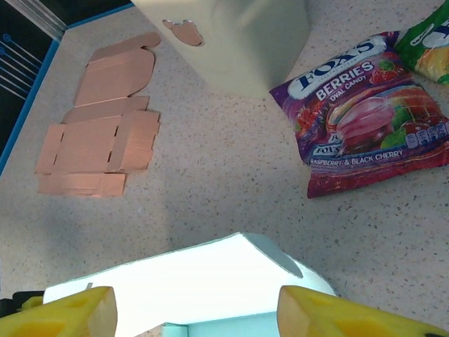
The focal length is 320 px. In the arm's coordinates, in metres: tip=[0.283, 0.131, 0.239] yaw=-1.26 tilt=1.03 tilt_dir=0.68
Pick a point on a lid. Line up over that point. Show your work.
Lid: pixel (199, 290)
Spot straight below the gripper: (334, 326)
Gap right in the image ≈ -0.066 m
Gap up in the image ≈ 0.022 m
Image right, in the arm's axes = (cos(yaw), sin(yaw)) = (cos(-1.26), sin(-1.26)) = (0.306, -0.952)
Image up, in the arm's axes = (-sin(yaw), cos(yaw)) = (0.952, 0.306)
Move = gap right × image right + gap up × image up = -0.066 × (0.306, -0.952) + 0.022 × (0.952, 0.306) = (0.001, 0.070) m
Target = tip + move = (0.283, 0.131) + (0.001, 0.070) = (0.284, 0.201) m
Length of the move = √(0.001² + 0.070²) = 0.070 m
Lined up before moving (within 0.02 m)? 0.070 ≥ 0.02, so no
